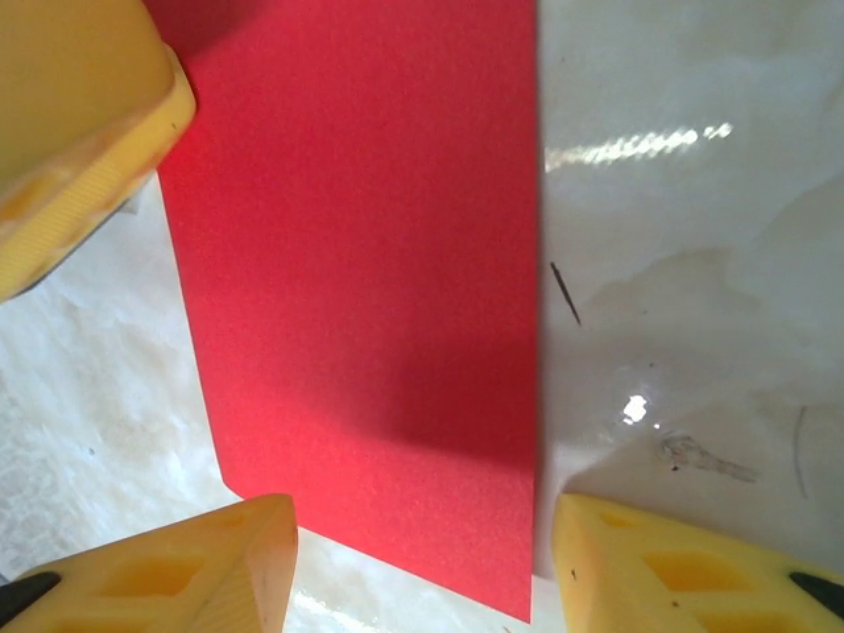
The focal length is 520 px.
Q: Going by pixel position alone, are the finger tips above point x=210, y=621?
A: Yes.
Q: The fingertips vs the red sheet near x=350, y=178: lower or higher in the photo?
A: Lower.
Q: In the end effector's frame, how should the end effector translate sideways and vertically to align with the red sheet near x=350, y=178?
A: 1.3 cm left / 5.5 cm up.
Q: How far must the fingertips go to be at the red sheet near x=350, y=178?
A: 6.2 cm.
